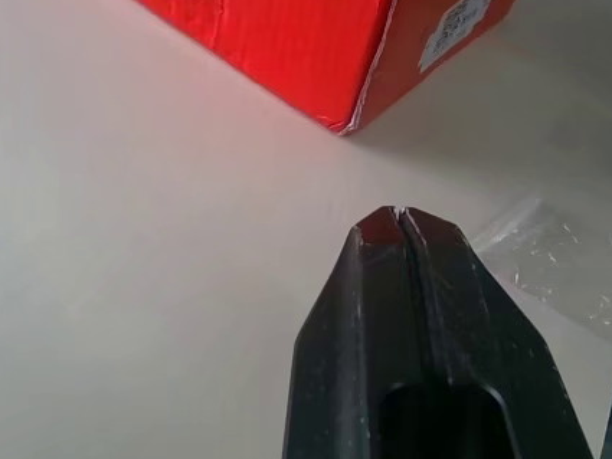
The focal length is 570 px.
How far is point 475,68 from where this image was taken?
23.7 cm

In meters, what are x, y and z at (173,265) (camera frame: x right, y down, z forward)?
(-0.035, 0.009, 0.153)

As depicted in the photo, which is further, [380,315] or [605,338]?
[605,338]

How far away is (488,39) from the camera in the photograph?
250mm

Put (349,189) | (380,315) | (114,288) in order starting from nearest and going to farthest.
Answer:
1. (380,315)
2. (114,288)
3. (349,189)

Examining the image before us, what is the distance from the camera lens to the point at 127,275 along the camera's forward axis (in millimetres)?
149

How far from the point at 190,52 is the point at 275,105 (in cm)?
3.7

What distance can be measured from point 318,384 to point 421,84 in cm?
18.1

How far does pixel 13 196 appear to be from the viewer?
0.15 metres

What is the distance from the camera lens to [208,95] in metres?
0.19

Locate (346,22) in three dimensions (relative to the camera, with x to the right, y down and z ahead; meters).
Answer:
(0.012, -0.060, 0.160)

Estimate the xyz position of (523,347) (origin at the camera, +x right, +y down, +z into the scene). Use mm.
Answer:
(25, 14, 65)

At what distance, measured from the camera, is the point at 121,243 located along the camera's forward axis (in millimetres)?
154

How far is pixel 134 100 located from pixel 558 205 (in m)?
0.15

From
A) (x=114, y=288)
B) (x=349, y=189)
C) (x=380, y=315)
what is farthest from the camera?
(x=349, y=189)

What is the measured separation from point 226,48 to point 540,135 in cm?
12.7

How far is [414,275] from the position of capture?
0.239 feet

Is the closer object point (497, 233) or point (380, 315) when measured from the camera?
point (380, 315)

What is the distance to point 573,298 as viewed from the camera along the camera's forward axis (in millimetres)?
173

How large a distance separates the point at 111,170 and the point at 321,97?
0.227 feet

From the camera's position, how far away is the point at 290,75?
0.19 metres

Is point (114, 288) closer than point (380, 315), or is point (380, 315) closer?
point (380, 315)
